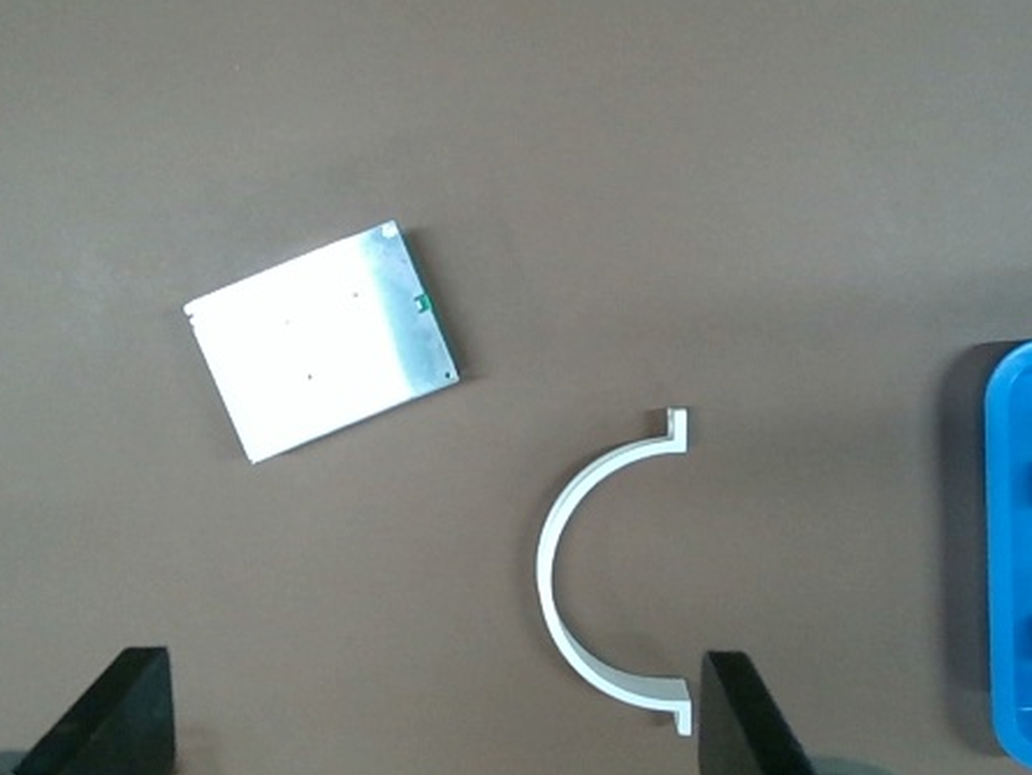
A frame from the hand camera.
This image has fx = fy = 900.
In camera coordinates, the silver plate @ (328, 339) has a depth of 51.2 cm.
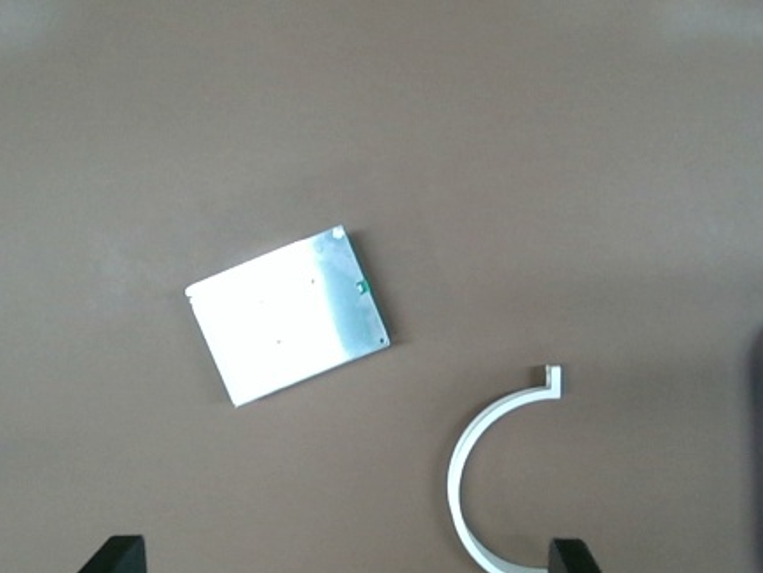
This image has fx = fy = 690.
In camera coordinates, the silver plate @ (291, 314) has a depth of 52.1 cm.
